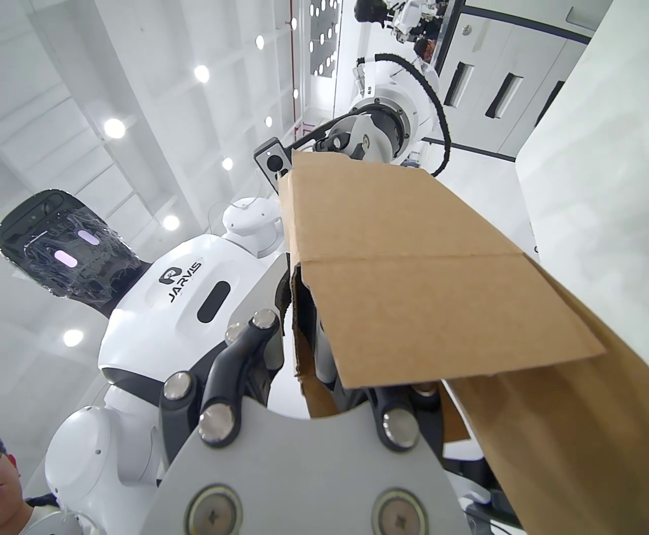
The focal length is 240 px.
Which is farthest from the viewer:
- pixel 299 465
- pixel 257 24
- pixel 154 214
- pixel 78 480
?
pixel 257 24

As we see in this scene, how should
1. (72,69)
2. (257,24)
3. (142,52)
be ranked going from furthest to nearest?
1. (257,24)
2. (142,52)
3. (72,69)

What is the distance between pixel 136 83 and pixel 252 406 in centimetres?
439.6

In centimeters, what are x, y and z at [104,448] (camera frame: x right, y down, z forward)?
(-26.0, 23.6, 28.8)

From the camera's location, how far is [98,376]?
3552 mm

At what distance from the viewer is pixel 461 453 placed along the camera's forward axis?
1.054ft

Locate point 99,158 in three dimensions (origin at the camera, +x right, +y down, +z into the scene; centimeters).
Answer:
(-268.0, -130.6, 297.4)

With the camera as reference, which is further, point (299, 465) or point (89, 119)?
point (89, 119)

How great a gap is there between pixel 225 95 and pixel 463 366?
18.169 ft

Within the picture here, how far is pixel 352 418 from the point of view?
0.202 feet

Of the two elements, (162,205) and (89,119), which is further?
(162,205)

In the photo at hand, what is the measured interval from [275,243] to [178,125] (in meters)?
4.36

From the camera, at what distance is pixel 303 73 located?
539.1 centimetres

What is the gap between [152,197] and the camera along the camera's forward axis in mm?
3818

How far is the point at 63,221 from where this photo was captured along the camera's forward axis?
0.39m

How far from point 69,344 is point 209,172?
11.174ft

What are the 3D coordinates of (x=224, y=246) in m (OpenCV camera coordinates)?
(-0.147, -0.024, 0.413)

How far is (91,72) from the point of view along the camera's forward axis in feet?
8.81

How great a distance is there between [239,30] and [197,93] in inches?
62.83

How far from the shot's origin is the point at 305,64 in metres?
5.27

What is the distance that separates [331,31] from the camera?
4.80 metres

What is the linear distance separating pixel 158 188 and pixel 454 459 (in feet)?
15.29

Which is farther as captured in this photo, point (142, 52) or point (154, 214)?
point (154, 214)
